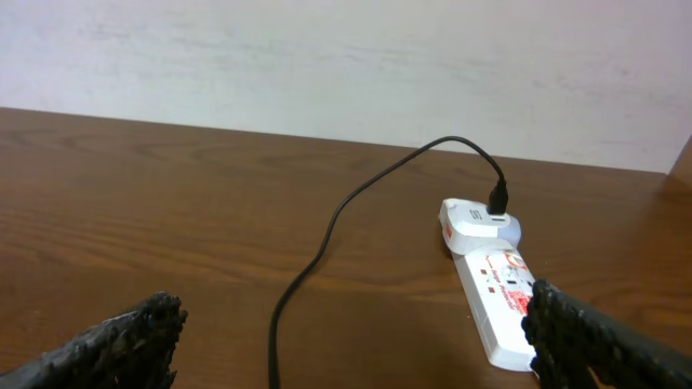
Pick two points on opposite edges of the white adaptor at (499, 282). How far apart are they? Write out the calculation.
Physical span: about 15.1 cm
Opposite edges: (470, 201), (529, 363)
Span in the image = sqrt((529 - 470)^2 + (363 - 201)^2) = 172 px
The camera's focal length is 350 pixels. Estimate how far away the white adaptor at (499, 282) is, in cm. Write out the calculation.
Distance = focal length * physical span / span in the image = 350 * 15.1 / 172 = 30.7 cm
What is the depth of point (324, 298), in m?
0.309
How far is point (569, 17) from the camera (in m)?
0.508
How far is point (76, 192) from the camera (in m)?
0.416
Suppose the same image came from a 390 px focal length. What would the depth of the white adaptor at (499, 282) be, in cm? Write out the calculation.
Distance = focal length * physical span / span in the image = 390 * 15.1 / 172 = 34.2 cm
